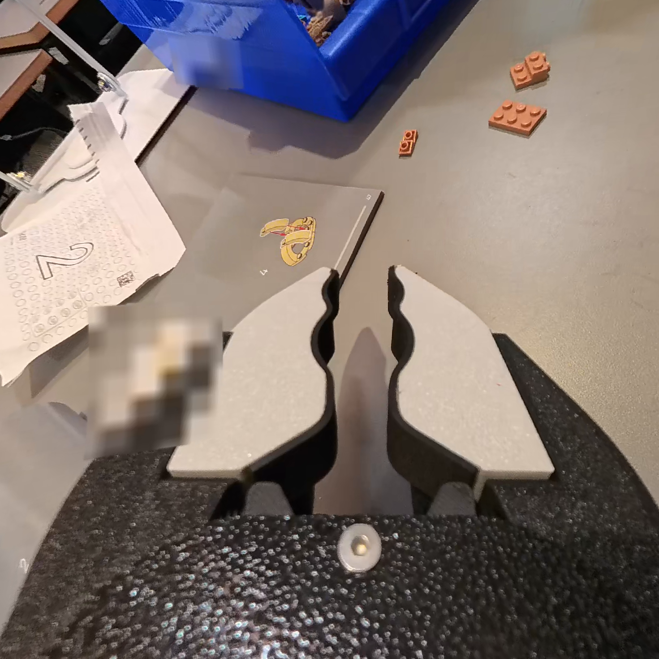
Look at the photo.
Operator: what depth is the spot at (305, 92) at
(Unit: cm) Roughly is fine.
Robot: approximately 23 cm
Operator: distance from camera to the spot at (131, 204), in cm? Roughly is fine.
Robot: approximately 29 cm
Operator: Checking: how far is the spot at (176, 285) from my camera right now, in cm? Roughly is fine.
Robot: approximately 24 cm
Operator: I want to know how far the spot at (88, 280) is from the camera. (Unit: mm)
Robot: approximately 275 mm
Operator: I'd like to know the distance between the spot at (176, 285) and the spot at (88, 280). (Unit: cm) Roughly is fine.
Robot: approximately 8 cm
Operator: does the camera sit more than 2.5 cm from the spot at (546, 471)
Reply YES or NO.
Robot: YES
